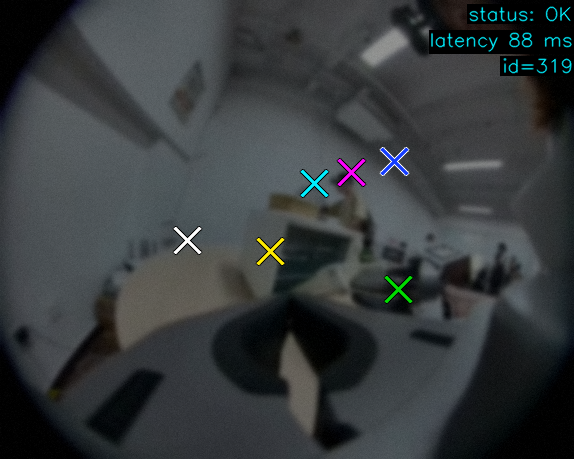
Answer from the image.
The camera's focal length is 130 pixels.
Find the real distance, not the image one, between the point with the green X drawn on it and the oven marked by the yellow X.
0.27 m.
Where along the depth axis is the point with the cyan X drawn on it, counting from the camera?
1.99 m.
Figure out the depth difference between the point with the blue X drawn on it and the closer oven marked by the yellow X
2.31 m.
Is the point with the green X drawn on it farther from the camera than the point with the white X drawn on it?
No.
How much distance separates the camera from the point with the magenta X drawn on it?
2.22 m.
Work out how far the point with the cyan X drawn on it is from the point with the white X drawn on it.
1.93 m.
